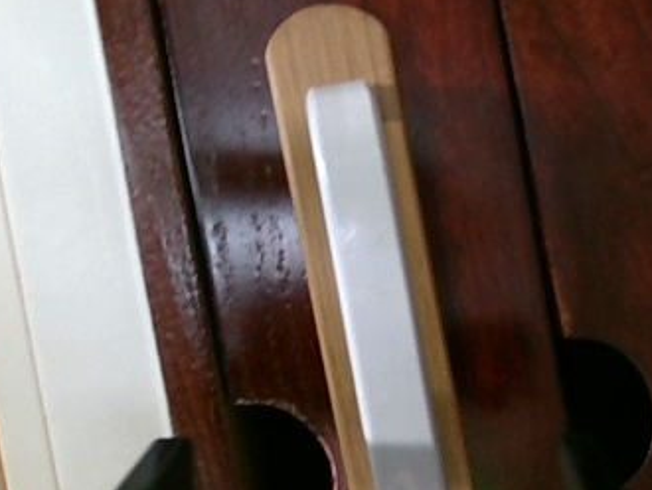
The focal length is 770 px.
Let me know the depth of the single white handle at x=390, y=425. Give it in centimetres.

15.6 cm

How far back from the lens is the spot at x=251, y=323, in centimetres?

18.8 cm

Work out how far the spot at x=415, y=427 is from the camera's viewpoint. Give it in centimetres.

15.6 cm

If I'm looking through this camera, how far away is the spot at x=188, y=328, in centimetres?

18.9 cm

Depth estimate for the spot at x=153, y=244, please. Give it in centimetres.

18.7 cm

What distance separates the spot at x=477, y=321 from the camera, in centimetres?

18.4 cm

